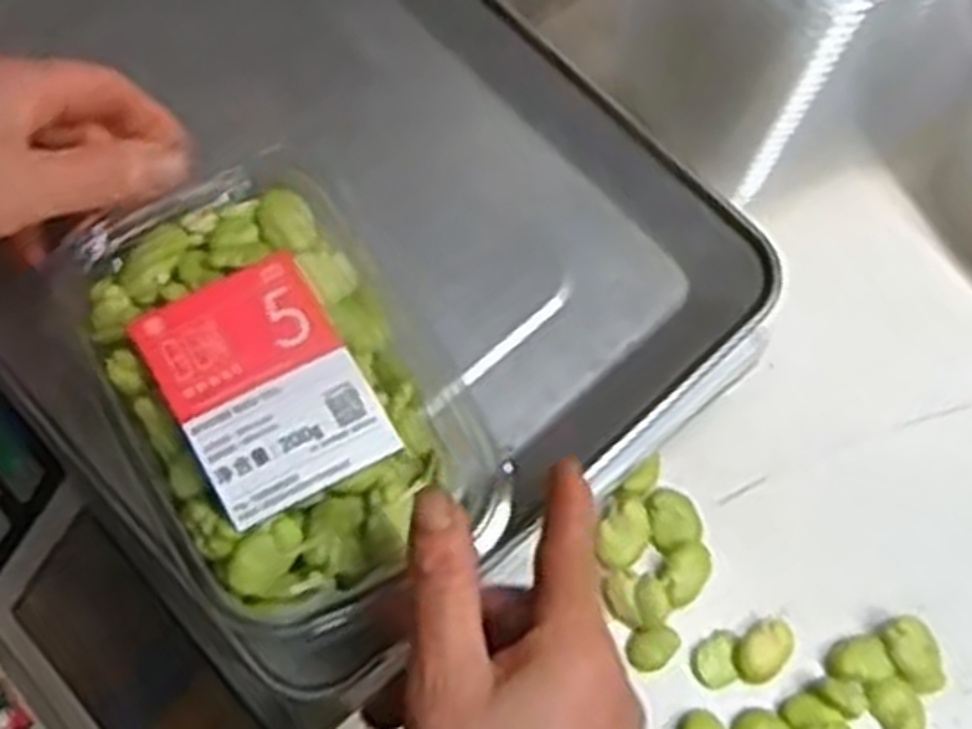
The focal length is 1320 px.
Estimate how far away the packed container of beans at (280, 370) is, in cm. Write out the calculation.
Endpoints: (126, 212), (349, 624)
True size ≈ 15.9 cm
Size in pixels = √((349 − 126)² + (624 − 212)²) = 468 px
Distance from the camera = focal length × true size / size in pixels = 1320 × 15.9 / 468 = 44.8 cm
